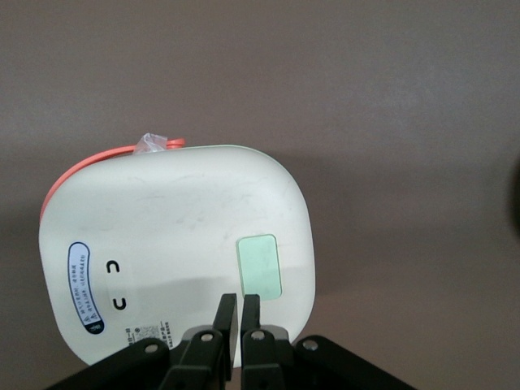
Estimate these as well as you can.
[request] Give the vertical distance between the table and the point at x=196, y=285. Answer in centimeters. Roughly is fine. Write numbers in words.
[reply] nineteen centimetres
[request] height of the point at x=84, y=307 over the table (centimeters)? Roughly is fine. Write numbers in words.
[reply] nineteen centimetres
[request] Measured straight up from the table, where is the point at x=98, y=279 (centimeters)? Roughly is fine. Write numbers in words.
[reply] nineteen centimetres
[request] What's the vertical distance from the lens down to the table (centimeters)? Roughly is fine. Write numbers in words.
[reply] thirty-eight centimetres
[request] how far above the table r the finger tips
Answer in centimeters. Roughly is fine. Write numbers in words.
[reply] twenty-three centimetres
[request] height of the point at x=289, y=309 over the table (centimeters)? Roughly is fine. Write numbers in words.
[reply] eighteen centimetres
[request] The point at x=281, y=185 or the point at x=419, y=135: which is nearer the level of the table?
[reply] the point at x=419, y=135
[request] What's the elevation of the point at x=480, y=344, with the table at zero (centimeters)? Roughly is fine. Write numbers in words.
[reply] zero centimetres
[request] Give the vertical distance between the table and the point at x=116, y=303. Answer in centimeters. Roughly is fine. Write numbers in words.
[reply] nineteen centimetres
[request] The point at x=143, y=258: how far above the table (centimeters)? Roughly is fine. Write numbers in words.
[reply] nineteen centimetres
